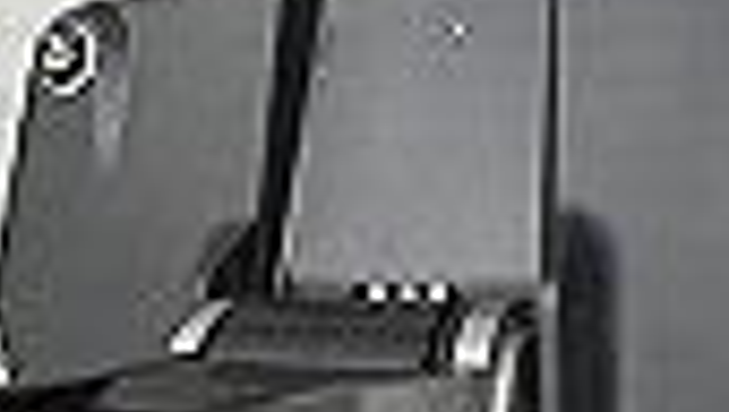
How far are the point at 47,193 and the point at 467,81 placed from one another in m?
0.320

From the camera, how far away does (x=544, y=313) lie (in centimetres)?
36.3

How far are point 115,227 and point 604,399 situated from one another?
352 millimetres

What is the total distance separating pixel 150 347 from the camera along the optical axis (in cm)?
52.1

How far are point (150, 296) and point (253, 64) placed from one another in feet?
0.559

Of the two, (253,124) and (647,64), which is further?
(253,124)

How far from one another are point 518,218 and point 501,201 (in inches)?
0.65

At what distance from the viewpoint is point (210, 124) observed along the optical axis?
541 mm

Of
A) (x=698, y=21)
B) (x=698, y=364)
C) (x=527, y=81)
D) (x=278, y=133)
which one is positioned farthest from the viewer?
(x=278, y=133)

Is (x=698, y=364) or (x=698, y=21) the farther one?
(x=698, y=21)

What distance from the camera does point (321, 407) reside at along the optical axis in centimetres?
24.2

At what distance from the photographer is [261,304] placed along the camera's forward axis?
409mm

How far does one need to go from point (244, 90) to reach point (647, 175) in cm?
27.5

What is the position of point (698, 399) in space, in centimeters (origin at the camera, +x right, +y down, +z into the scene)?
(16.3, 9.5, 36.5)

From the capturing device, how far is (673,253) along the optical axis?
0.385 metres

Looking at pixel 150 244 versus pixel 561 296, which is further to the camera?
pixel 150 244

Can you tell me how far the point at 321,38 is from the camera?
56.4 centimetres

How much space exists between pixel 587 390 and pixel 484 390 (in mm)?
83

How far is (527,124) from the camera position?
47.6 centimetres

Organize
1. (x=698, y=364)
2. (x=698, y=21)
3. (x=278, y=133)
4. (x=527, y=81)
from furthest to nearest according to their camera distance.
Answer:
(x=278, y=133)
(x=527, y=81)
(x=698, y=21)
(x=698, y=364)

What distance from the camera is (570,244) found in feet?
1.337

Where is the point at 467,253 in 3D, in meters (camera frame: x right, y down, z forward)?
(0.064, 0.029, 0.471)

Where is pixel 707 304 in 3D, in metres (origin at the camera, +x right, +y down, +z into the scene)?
(0.172, 0.050, 0.374)
